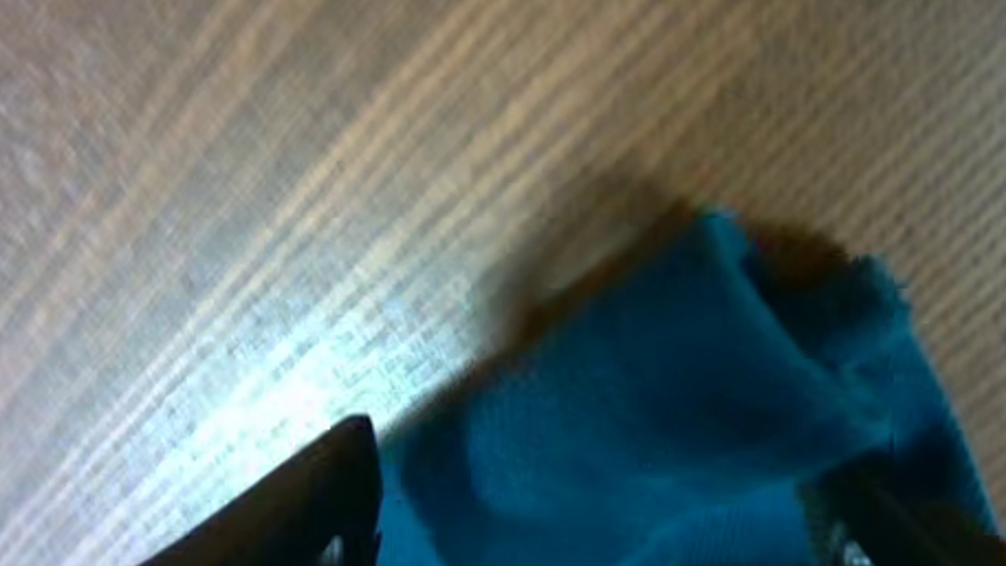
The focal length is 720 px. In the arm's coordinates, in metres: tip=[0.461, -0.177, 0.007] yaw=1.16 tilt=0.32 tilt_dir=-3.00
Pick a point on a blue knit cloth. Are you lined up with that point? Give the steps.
Blue knit cloth: at (619, 470)
Going straight down, the gripper lands at: (614, 420)
Offset right in the image ~ 0.001 m
Offset up in the image ~ -0.007 m
Image right, in the arm's axes = (cos(yaw), sin(yaw)) = (cos(1.16), sin(1.16)) = (0.399, 0.917)
Image up, in the arm's axes = (-sin(yaw), cos(yaw)) = (-0.917, 0.399)
Move = offset right * image right + offset up * image up = 0.001 * (0.399, 0.917) + (-0.007) * (-0.917, 0.399) = (0.007, -0.002) m
New position = tip + move = (0.461, -0.177) + (0.007, -0.002) = (0.468, -0.179) m
Distance to move = sqrt(0.007**2 + (-0.002)**2) = 0.007 m
Lined up (within 0.02 m)? 0.007 < 0.02, so yes
